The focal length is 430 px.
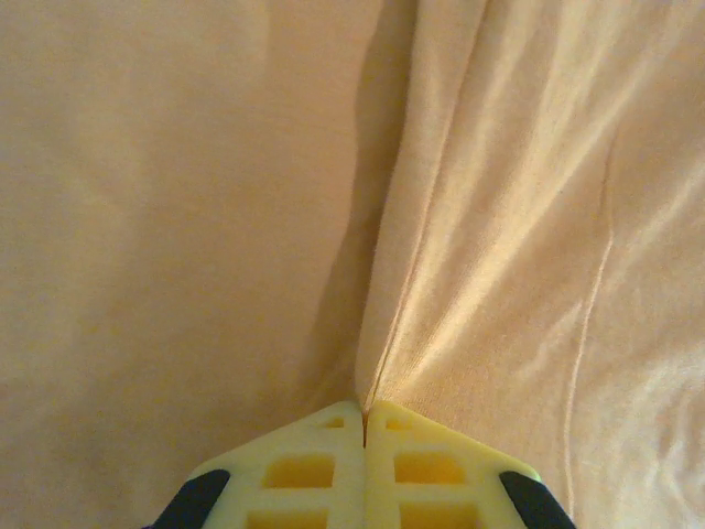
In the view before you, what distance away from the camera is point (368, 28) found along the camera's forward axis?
3.53 inches

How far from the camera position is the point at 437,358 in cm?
10.4

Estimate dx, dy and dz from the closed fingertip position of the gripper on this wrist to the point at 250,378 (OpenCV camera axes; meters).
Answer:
(-0.025, -0.010, 0.002)

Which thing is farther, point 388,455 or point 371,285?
point 371,285

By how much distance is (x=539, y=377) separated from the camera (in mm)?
113

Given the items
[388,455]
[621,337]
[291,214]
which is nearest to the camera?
[388,455]

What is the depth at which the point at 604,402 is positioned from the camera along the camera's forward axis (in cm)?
12.0

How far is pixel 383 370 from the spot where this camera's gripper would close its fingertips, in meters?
0.01

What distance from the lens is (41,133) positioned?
81 mm

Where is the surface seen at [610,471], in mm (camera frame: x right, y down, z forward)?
(73, 60, 124)

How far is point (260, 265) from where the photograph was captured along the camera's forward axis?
0.09 meters

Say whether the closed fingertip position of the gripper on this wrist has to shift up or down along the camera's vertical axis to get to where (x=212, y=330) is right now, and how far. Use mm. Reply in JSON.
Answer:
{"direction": "up", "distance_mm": 21}

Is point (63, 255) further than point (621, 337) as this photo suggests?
No

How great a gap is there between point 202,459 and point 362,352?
0.140ft

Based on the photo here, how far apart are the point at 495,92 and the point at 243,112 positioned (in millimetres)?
55

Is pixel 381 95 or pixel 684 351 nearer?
pixel 381 95

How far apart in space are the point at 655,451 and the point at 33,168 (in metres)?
0.17

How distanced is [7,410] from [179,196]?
55 millimetres

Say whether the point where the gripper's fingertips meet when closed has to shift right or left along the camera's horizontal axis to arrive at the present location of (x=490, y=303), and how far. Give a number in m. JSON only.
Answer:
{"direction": "right", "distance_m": 0.032}

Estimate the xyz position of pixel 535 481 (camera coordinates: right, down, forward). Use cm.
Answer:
(2.5, 3.1, 6.1)

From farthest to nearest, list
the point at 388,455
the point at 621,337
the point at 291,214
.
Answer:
the point at 621,337, the point at 291,214, the point at 388,455

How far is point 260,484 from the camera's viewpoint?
6.2 cm

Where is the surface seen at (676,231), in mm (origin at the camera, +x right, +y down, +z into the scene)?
(87, -9, 117)

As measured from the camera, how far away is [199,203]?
0.09 m

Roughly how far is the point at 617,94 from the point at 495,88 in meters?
0.04

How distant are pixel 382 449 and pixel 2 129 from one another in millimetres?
89

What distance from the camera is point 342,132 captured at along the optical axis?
0.299 feet
